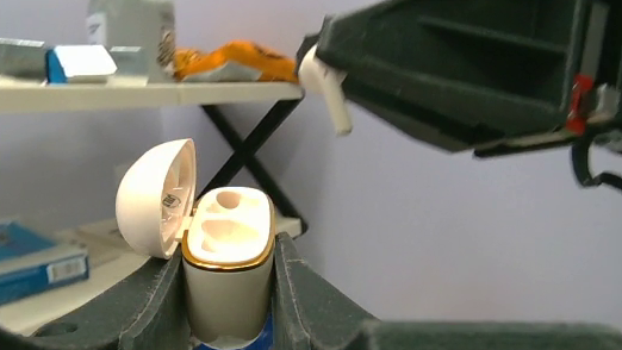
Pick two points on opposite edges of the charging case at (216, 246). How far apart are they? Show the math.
Actual size ~ 5.1 cm
Edge pixels: (148, 151), (266, 314)
Size in the image = sqrt((266 - 148)**2 + (314 - 151)**2) = 201 px
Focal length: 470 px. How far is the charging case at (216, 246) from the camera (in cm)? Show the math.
Distance = focal length * actual size / size in the image = 470 * 5.1 / 201 = 11.9 cm
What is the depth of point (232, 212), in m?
0.127
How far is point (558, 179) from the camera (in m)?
0.587
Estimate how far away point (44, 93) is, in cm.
38.4
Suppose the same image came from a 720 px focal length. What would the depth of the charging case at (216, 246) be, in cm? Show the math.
Distance = focal length * actual size / size in the image = 720 * 5.1 / 201 = 18.3 cm
